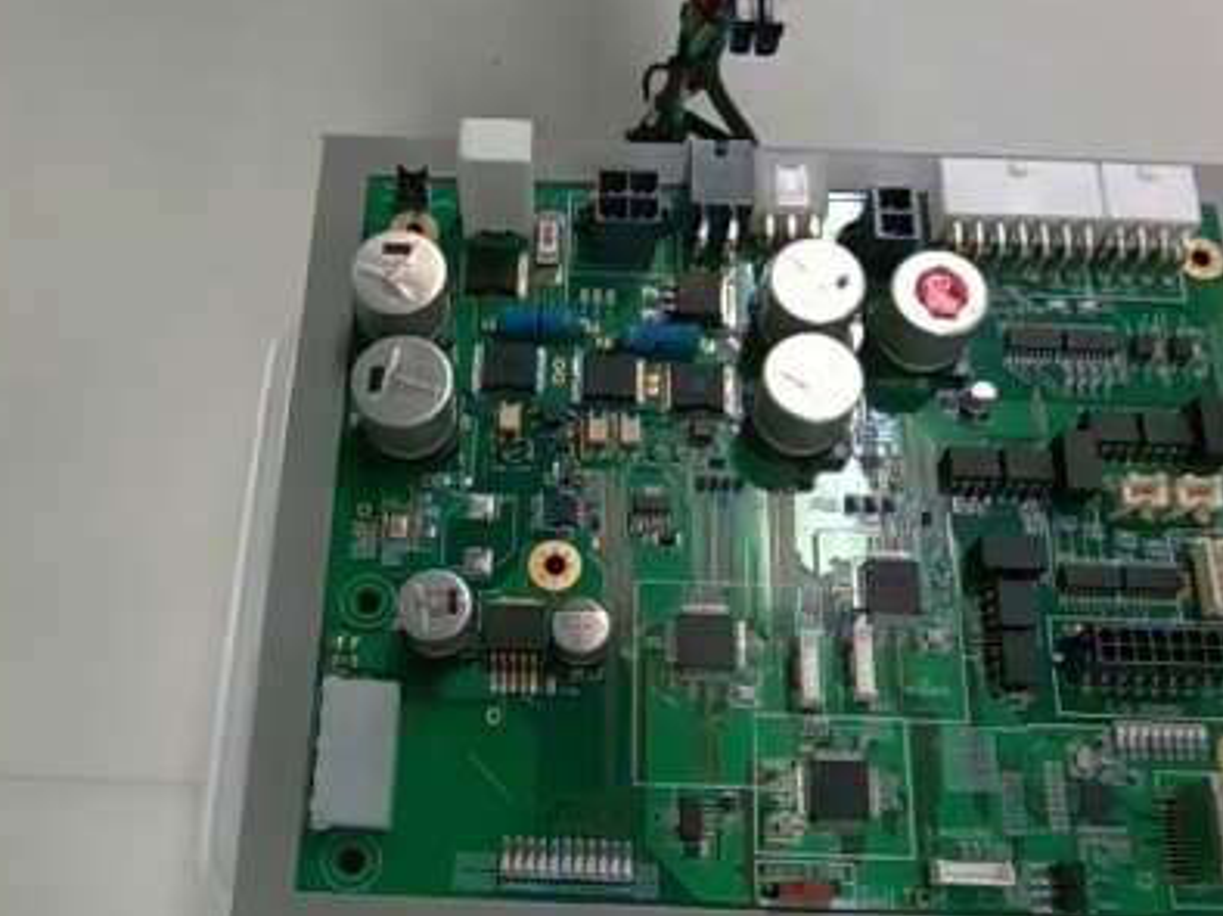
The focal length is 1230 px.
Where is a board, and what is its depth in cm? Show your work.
Location: (852, 672)
Edges: (798, 908), (819, 204)
Size in the image = sqrt((819 - 798)**2 + (908 - 204)**2) = 704 px
Actual size ~ 13.0 cm
Depth = focal length * actual size / size in the image = 1230 * 13.0 / 704 = 22.7 cm
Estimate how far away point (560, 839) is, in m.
0.20
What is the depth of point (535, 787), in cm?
20.5
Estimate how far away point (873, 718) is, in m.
0.21
